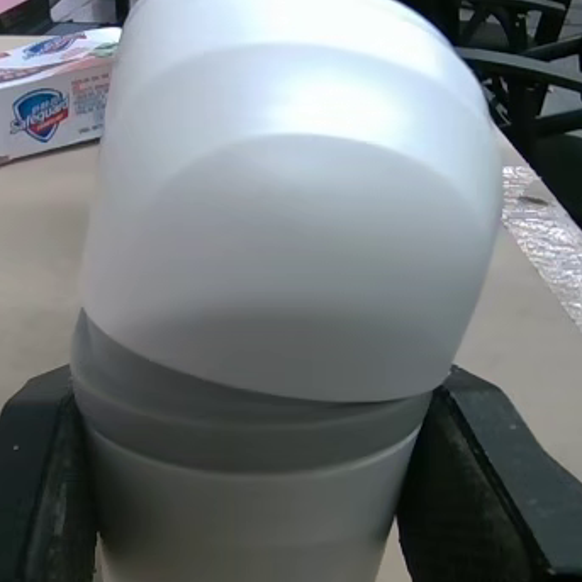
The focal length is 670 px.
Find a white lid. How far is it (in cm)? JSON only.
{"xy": [292, 233], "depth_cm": 6.0}
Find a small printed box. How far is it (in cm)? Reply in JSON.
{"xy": [27, 100], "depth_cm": 30.4}
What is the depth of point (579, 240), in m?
0.261
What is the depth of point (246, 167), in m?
0.060
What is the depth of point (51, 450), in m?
0.071
